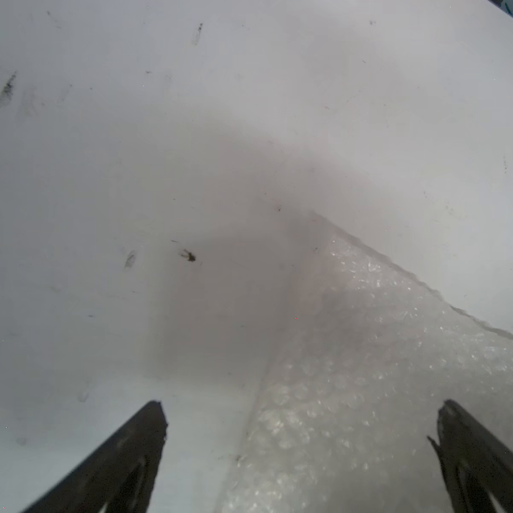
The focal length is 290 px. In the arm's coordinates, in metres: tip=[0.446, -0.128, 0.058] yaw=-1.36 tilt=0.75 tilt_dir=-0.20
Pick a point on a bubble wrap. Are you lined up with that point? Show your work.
Bubble wrap: pixel (381, 351)
Going straight down, the gripper lands at: (267, 384)
Error right in the picture ≈ 0.062 m
Error up in the picture ≈ 0.012 m
Picture right, in the arm's axes = (cos(yaw), sin(yaw)) = (cos(-1.36), sin(-1.36)) = (0.209, -0.978)
Picture up, in the arm's axes = (-sin(yaw), cos(yaw)) = (0.978, 0.209)
Move = error right · picture right + error up · picture up = 0.062 · (0.209, -0.978) + 0.012 · (0.978, 0.209) = (0.025, -0.058) m
Target = tip + move = (0.446, -0.128) + (0.025, -0.058) = (0.471, -0.186) m
Length of the move = √(0.025² + (-0.058)²) = 0.063 m
Lined up (within 0.02 m)? 0.063 ≥ 0.02, so no
